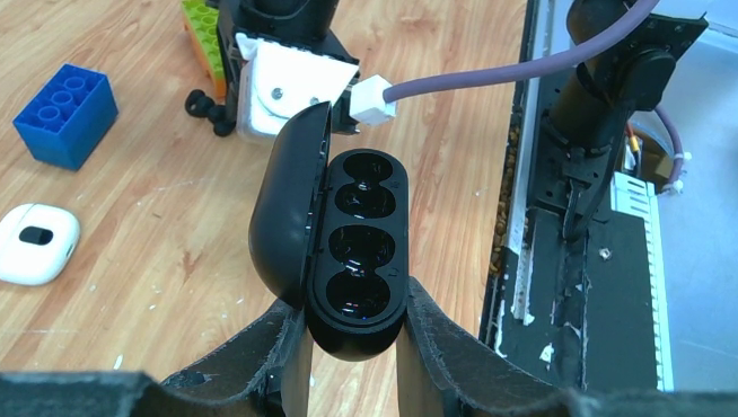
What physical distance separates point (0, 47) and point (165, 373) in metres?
0.327

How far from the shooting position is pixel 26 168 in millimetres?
347

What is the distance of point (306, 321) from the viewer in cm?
11.0

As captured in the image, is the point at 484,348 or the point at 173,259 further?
the point at 173,259

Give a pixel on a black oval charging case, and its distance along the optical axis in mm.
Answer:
(353, 236), 124 mm

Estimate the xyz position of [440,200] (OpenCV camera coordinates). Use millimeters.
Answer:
(58, -7, 397)

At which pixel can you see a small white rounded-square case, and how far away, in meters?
(32,244), 0.290 meters

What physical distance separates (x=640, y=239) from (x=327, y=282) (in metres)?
0.378

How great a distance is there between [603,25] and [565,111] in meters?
0.090

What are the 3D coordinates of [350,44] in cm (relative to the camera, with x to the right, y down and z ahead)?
(-1.9, -16.4, 49.2)

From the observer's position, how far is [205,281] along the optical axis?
32.1 centimetres

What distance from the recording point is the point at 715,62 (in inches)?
23.54

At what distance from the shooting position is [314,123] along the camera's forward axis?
0.418 feet

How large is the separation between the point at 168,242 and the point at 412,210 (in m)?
0.181

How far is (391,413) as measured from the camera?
293mm

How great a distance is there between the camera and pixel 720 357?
13.98 inches

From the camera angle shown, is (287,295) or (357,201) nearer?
(287,295)

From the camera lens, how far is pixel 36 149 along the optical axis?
33.4cm

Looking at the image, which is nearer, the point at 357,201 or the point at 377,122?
the point at 357,201
